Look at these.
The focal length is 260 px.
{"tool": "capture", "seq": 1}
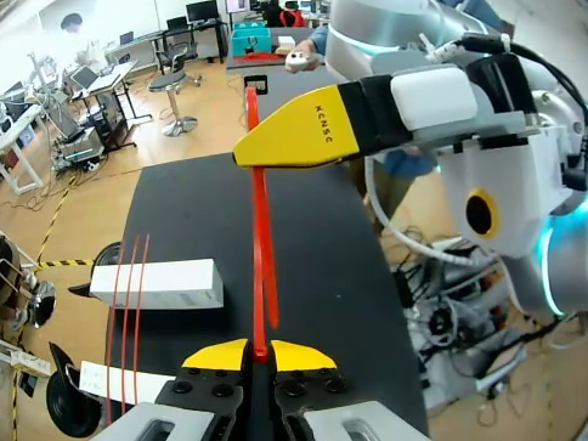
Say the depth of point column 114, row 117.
2.27 meters

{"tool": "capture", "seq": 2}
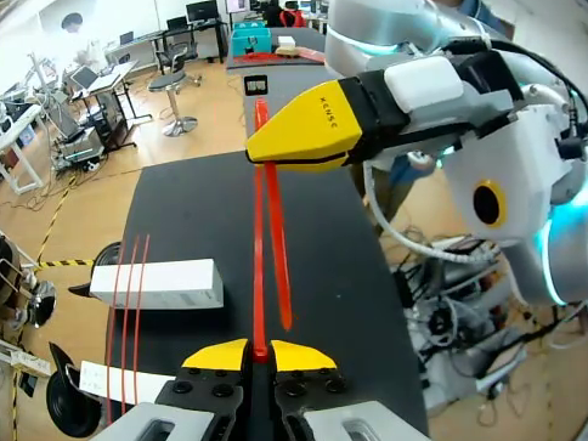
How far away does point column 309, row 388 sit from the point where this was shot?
0.06 meters

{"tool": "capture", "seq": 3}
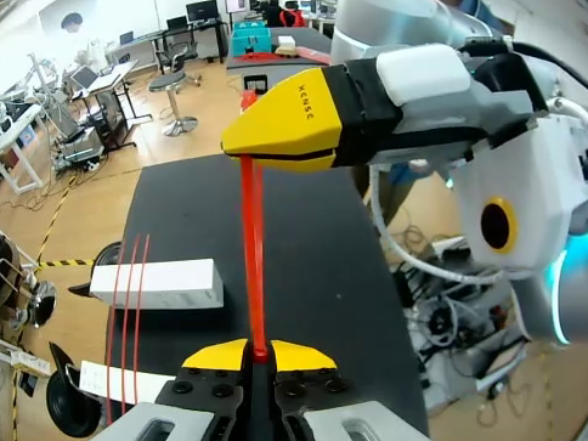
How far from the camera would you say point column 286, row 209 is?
0.69 meters

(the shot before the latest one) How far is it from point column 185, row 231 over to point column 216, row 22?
4.06 meters

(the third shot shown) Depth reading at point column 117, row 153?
2.11 meters

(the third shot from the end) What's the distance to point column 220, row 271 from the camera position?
0.57 meters

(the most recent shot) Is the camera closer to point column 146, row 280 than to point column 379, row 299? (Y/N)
Y

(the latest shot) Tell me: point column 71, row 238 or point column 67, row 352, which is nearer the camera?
Point column 67, row 352

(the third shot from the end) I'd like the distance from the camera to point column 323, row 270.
0.59 meters

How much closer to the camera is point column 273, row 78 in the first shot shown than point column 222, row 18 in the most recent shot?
1.72 meters

